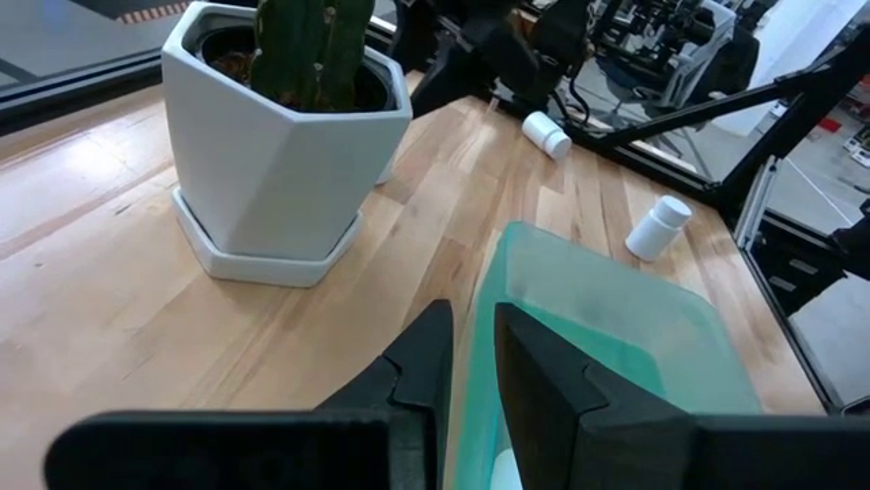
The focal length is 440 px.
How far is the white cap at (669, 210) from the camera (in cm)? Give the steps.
Real size ≈ 3.6 cm
Opposite edges: (658, 202), (686, 222)
Size in pixels = sqrt((686 - 658)^2 + (222 - 202)^2) = 34 px
Depth = focal length * real size / size in pixels = 440 * 3.6 / 34 = 46.6 cm
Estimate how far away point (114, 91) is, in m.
0.40
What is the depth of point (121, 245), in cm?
28.3
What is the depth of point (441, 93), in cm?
36.3
